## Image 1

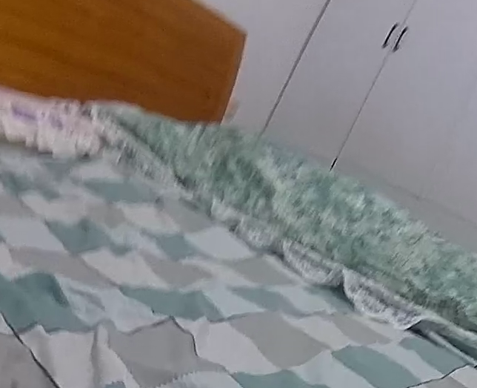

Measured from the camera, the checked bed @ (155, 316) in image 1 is 0.5 metres away.
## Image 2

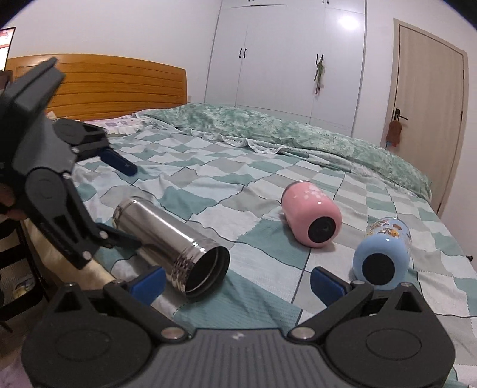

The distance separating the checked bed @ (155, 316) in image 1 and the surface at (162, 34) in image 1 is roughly 1.6 metres.
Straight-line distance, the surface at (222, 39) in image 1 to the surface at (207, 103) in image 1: 0.3 metres.
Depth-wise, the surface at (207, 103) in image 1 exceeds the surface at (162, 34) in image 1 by 0.3 metres.
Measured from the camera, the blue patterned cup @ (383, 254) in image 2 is 0.2 metres away.
